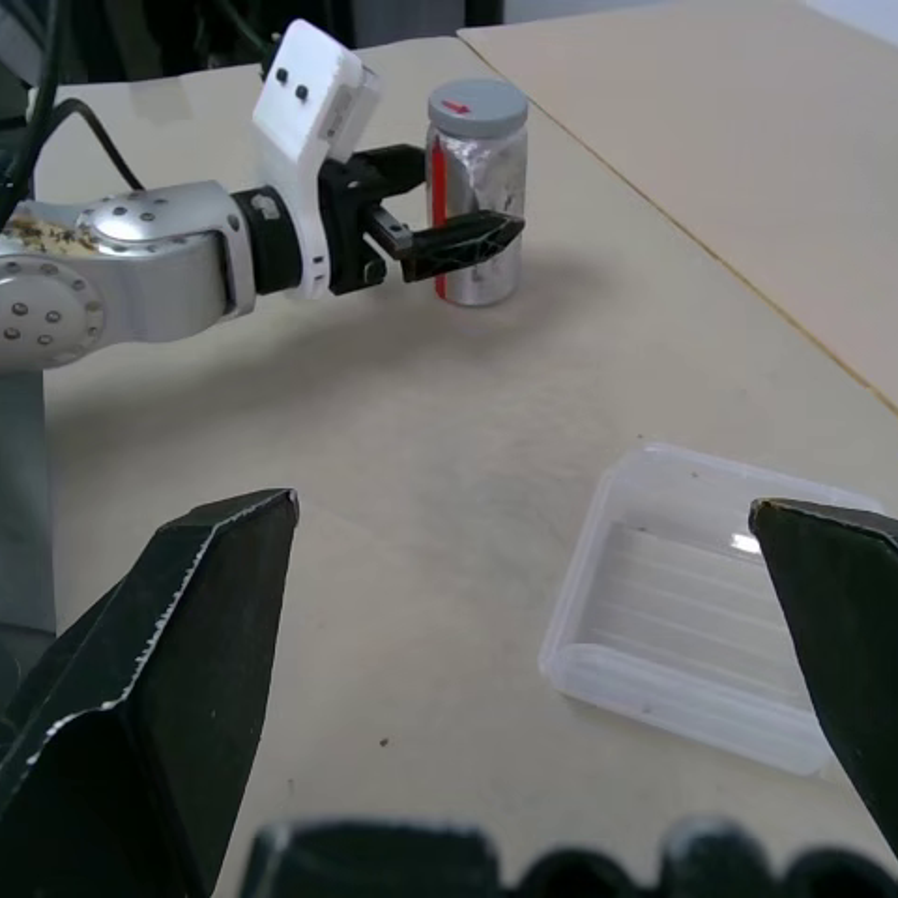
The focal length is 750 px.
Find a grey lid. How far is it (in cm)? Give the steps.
Pixel: (479, 107)
Endpoints: (429, 108), (526, 108)
Size in the image = 526 - 429 = 97 px
Physical size ≈ 4.7 cm
Depth = focal length · physical size / size in the image = 750 · 4.7 / 97 = 36.3 cm
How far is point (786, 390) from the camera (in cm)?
36.5
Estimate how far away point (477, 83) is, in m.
0.366
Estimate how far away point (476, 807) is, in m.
0.229
